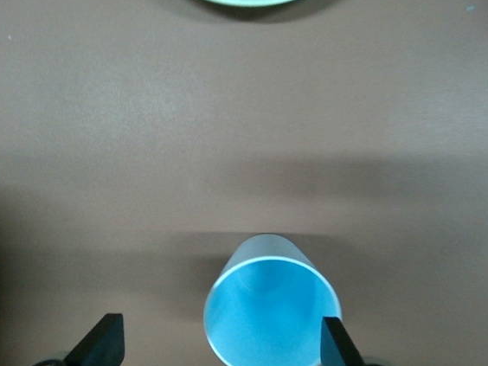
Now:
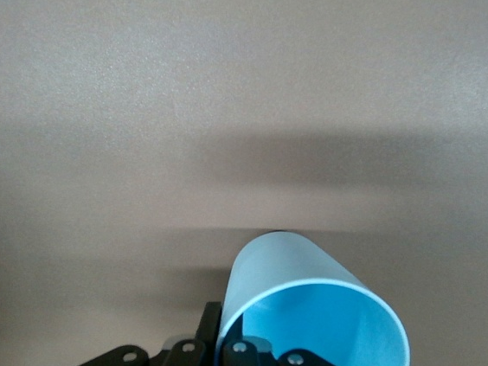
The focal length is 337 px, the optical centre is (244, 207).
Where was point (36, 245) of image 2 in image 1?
[73, 245]
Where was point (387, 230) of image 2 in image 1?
[347, 232]
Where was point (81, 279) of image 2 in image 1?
[107, 272]
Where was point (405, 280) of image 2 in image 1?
[363, 272]
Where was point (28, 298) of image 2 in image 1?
[65, 288]
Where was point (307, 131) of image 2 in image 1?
[283, 157]
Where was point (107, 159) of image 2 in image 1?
[131, 178]
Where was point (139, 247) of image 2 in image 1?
[154, 246]
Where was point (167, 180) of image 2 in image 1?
[177, 194]
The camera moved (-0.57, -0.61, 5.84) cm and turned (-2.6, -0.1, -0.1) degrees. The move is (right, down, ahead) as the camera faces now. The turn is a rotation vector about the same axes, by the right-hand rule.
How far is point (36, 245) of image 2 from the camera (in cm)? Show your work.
In image 1: (73, 245)
Lens distortion: small
Corrected for the turn = (73, 245) rotated by (2.6, 0.1, 0.1) degrees = (74, 229)
Shift in x = 74 - 36 = 38 px
Pixels from centre = 74 - 244 = -170 px
Depth = (focal length * move right - pixels from centre * move ahead) / shift = (337 * (-0.57) - (-170) * 5.84) / 38 = (-192.09 - (-992.8)) / 38 = 800.71 / 38 = 21.1 cm
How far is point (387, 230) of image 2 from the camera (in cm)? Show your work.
In image 1: (347, 232)
Lens distortion: small
Corrected for the turn = (347, 232) rotated by (2.6, 0.1, 0.1) degrees = (347, 217)
Shift in x = 347 - 387 = -40 px
Pixels from centre = 347 - 244 = 103 px
Depth = (focal length * move right - pixels from centre * move ahead) / shift = (337 * (-0.57) - 103 * 5.84) / (-40) = (-192.09 - 601.52) / (-40) = -793.61 / (-40) = 19.8 cm
